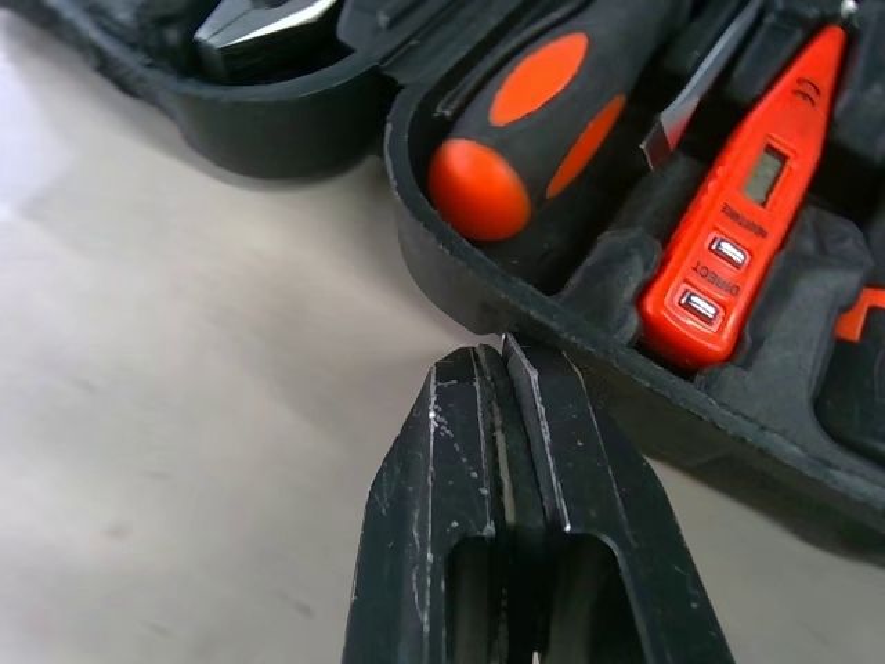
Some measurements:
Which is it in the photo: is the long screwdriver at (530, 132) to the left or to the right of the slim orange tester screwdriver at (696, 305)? left
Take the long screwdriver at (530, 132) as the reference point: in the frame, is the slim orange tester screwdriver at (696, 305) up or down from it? down
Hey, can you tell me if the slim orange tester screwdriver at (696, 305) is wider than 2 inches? no
